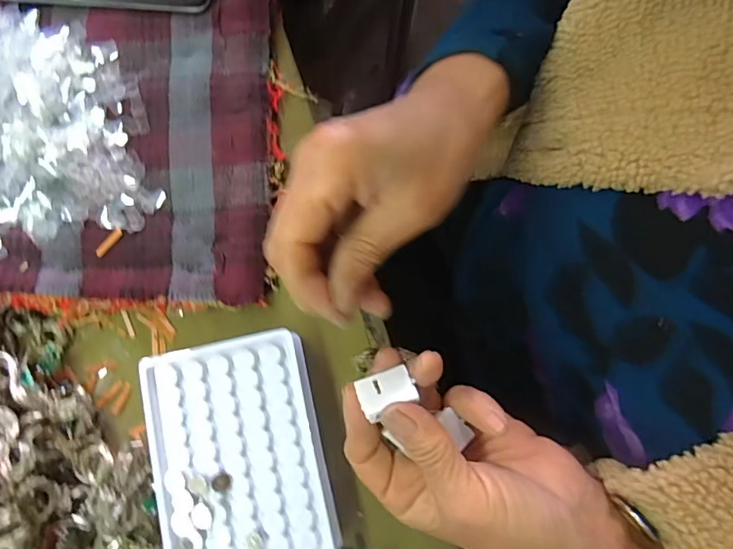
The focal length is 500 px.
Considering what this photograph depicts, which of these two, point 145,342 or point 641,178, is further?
point 145,342

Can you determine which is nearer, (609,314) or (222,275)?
(609,314)

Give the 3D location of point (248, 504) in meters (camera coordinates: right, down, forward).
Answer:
(-0.068, 0.130, 0.270)

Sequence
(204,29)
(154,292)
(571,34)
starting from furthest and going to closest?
(204,29) → (154,292) → (571,34)

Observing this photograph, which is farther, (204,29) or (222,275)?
(204,29)

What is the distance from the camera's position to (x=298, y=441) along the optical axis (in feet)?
0.915

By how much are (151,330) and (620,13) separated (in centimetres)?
31.3

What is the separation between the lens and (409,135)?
8.38 inches

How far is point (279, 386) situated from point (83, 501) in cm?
13.8

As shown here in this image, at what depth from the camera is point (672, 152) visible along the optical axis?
0.785 feet

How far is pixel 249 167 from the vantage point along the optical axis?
32.3 cm

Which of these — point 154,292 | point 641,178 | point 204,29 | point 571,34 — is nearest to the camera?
point 641,178

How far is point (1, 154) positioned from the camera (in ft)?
1.008

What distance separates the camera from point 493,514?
0.223 meters

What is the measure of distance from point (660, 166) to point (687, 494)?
0.459 feet

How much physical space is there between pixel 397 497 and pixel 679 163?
0.662ft

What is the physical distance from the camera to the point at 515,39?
0.859ft

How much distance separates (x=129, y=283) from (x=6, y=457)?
4.74 inches

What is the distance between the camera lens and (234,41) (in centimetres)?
34.0

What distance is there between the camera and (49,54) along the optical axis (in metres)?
0.326

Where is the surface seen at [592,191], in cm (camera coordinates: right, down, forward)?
(11.1, -4.2, 27.2)

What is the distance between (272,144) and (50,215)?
157mm

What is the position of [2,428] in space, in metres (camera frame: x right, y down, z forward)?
(-0.210, 0.089, 0.256)
